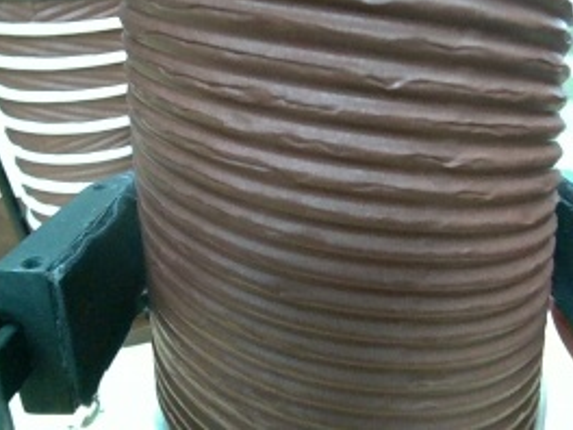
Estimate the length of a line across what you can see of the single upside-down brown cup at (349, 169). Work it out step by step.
Actual size ≈ 5.9 cm
Opposite edges: (137, 169), (554, 169)
Apparent size = 554 - 137 = 417 px
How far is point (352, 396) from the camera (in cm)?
6.3
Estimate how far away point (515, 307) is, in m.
0.065
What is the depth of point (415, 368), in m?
0.063
